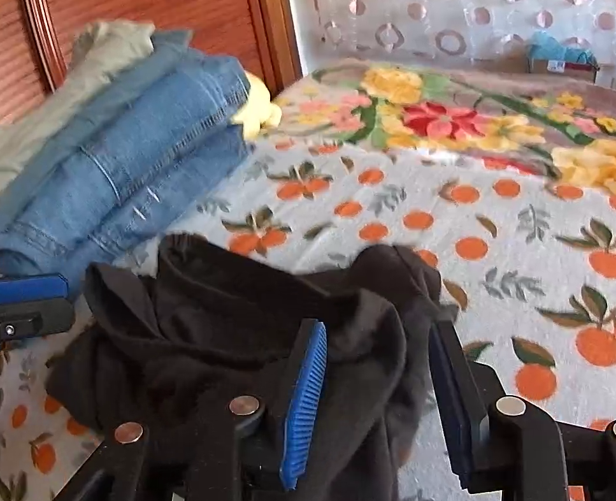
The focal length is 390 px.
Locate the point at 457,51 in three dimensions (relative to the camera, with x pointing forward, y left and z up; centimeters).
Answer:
(168.0, -72.1, 100.6)

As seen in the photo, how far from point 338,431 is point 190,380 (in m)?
0.072

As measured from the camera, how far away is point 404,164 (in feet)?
1.042

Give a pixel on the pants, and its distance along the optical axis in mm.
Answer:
[227, 340], 198 mm

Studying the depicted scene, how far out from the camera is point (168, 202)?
0.317 metres

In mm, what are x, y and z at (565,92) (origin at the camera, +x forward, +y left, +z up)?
(914, -759, 480)

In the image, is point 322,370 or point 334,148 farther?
point 334,148

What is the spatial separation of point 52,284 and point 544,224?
1.069 ft

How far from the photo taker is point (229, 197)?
1.123 feet

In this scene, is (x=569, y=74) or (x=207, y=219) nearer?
(x=207, y=219)

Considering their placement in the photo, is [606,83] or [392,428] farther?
[606,83]

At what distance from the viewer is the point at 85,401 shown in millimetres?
182

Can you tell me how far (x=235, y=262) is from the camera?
22.7 cm

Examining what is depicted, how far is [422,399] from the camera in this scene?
0.158 meters

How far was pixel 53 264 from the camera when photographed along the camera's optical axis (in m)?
0.247

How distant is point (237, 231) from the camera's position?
0.997 feet

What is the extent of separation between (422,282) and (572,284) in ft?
0.328

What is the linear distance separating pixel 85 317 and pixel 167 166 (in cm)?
14.1
